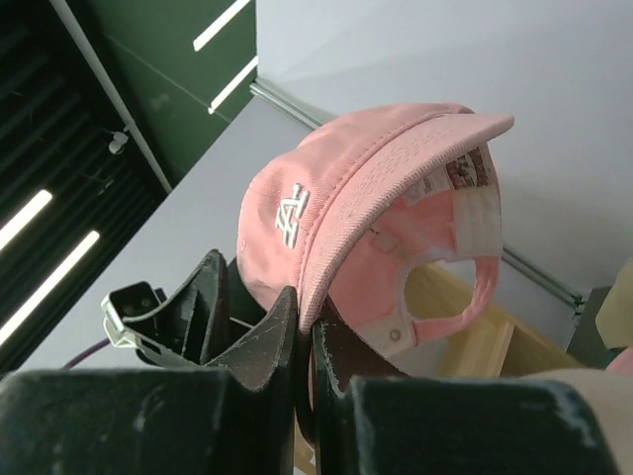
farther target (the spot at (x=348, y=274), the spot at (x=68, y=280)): spot at (x=68, y=280)
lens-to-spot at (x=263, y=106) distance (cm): 96.1
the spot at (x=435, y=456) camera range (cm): 3.0
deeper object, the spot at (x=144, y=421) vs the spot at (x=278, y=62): spot at (x=278, y=62)
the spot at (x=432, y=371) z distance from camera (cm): 82.7
